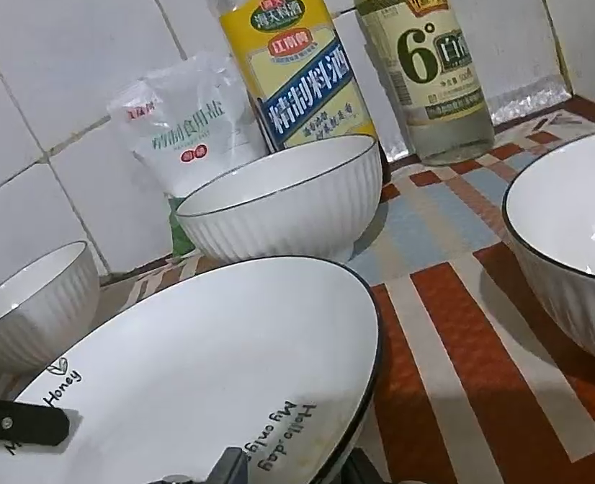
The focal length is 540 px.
Seen from the camera, the point at x=99, y=248 lies at a depth of 47.1cm.
The depth at the point at x=591, y=267 is 17.1cm.
From where the picture was taken, the point at x=379, y=230 is about 32.3cm away.
Of the point at x=590, y=26 and the point at x=205, y=216, the camera is closer to the point at x=205, y=216.
The estimated depth of the point at x=173, y=29 from the camera is 40.5cm.
Relative to the camera, the point at x=132, y=23 sits at a depth of 40.1cm.
